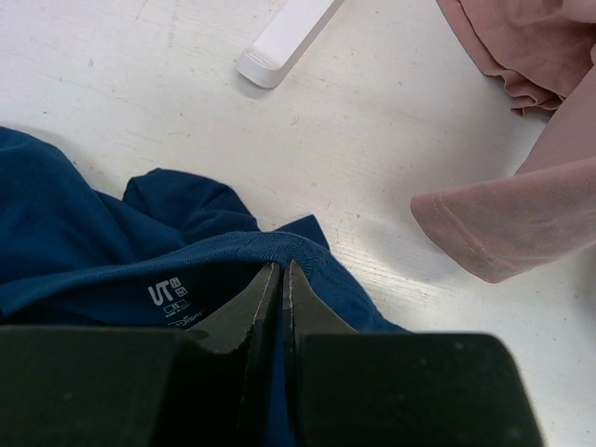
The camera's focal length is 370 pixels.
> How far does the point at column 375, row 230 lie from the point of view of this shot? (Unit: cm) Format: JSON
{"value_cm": 27.7}
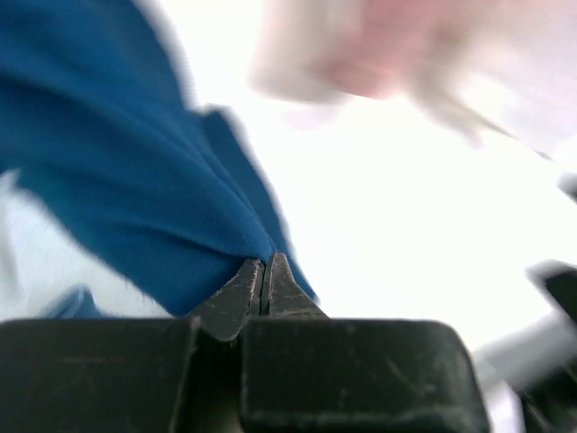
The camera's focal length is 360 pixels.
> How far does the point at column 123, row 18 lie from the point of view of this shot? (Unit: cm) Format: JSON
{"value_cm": 23.9}
